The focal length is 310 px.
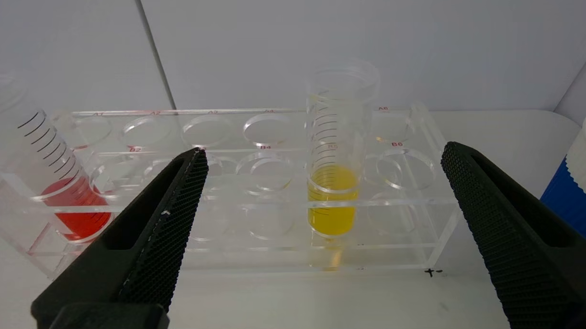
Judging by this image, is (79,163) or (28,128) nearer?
(28,128)

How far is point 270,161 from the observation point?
0.737ft

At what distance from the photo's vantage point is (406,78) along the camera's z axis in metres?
0.297

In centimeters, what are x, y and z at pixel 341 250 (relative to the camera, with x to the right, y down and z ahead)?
(3.1, 5.6, 20.0)

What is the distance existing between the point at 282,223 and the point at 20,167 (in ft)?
0.452

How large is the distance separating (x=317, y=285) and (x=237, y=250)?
0.180 ft

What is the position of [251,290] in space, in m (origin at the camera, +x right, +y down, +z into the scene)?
(-0.025, 0.075, 0.185)

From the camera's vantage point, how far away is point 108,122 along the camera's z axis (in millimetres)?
201

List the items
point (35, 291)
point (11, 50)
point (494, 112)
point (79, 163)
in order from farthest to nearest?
point (494, 112), point (11, 50), point (35, 291), point (79, 163)

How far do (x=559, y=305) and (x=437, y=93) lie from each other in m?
0.279

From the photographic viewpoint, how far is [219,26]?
0.865 ft

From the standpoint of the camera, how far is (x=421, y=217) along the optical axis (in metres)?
0.212

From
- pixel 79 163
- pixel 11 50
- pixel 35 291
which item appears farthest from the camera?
pixel 11 50

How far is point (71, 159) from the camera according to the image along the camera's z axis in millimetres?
160

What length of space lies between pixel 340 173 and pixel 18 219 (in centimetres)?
18.0

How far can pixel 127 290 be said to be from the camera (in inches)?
2.61

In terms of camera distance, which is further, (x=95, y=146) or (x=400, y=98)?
(x=400, y=98)

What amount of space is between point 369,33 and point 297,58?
66 mm

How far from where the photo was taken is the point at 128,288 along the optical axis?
0.219 feet

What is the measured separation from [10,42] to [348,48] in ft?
0.956

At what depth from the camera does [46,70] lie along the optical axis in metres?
0.290

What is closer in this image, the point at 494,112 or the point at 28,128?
the point at 28,128

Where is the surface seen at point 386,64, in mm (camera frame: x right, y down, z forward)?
(86, -93, 287)
